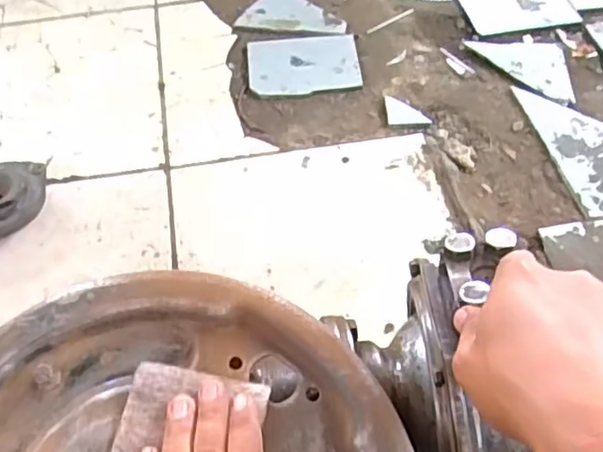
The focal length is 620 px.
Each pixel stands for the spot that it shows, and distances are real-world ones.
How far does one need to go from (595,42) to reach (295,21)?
19.49 inches

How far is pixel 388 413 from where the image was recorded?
359mm

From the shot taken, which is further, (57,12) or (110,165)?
(57,12)

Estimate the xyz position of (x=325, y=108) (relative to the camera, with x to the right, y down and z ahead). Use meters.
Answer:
(0.038, -0.186, 0.974)

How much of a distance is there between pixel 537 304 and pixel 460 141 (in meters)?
0.71

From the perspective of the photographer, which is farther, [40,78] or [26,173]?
[40,78]

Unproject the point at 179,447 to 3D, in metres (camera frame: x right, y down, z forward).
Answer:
(-0.068, 0.124, 0.343)

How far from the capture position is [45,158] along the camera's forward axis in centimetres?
90.5

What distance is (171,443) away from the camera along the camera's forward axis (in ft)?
1.13

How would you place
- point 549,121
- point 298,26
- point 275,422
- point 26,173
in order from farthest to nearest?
1. point 298,26
2. point 549,121
3. point 26,173
4. point 275,422

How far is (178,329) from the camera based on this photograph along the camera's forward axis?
39.2cm

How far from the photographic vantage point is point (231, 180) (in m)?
0.90

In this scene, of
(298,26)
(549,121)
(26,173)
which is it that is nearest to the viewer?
(26,173)

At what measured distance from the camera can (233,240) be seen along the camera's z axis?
0.86 metres

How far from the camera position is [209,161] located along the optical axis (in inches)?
36.25

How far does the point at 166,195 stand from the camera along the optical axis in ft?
2.90

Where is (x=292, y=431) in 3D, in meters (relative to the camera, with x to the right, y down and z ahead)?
(-0.006, 0.121, 0.362)

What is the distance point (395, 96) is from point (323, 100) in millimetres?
116

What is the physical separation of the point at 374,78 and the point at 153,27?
39.3 cm

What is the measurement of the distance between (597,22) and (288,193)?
23.83 inches

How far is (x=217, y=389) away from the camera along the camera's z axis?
1.182 ft

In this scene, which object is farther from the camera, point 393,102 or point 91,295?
point 393,102

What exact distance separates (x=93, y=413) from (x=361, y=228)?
0.56 metres
